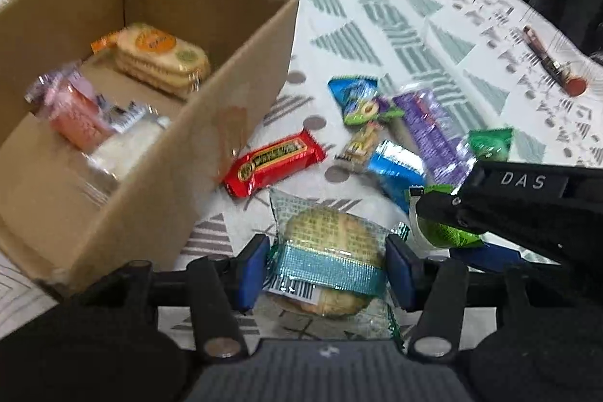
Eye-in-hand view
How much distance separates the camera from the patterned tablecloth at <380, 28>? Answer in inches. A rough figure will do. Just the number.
15
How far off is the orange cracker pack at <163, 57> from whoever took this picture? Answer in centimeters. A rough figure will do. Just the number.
23
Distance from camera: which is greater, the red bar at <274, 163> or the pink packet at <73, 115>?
red bar
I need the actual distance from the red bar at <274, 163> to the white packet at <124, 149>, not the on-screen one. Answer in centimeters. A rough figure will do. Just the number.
9
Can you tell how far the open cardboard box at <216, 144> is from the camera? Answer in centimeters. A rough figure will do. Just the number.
17
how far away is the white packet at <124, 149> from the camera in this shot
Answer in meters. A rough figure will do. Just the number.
0.18
